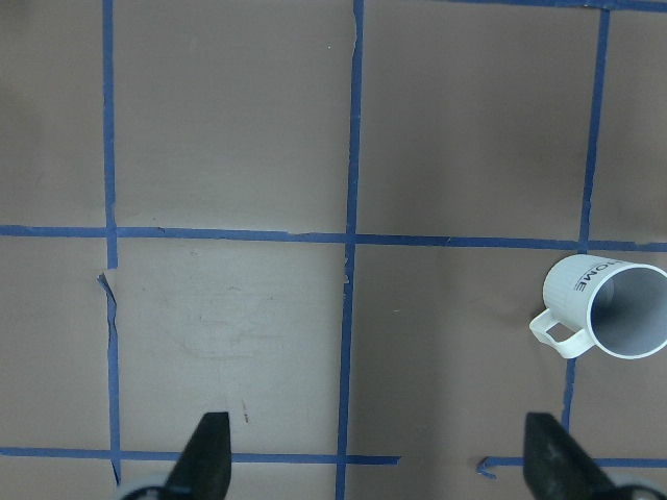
Estimate depth: the surface at (309, 52). No need to be exact. -> roughly 471 mm
Range to the surface at (324, 363)? No need to be exact. -> roughly 506 mm
Please tell me the depth of the surface at (362, 244) as seen from the camera. No need to be exact. -> roughly 493 mm
What's the distance to the surface at (39, 170) from the camera position? No need to be exact. -> roughly 477 mm
Let me check the distance from the surface at (39, 170) to the surface at (314, 35). No need to be exact. -> roughly 301 mm
Is the surface at (303, 444) less than 700 mm from the camera? Return a boolean. -> true
what depth is the surface at (314, 35) at
No need to be exact. -> roughly 469 mm
Is the surface at (293, 181) more distant from the camera than 280 mm? Return a boolean. -> true
